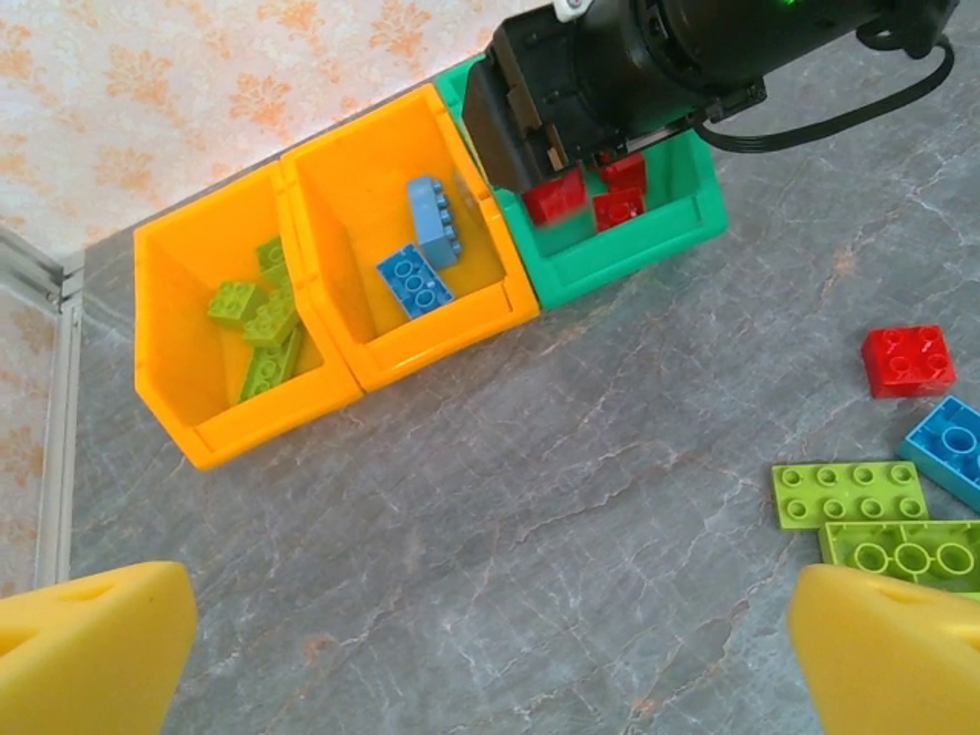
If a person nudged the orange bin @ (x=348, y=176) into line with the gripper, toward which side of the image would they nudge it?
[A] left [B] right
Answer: B
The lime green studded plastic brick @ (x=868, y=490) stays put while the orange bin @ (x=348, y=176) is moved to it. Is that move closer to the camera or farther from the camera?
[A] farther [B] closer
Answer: B
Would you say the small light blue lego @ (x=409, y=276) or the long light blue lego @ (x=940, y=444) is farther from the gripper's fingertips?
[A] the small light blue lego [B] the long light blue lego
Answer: A
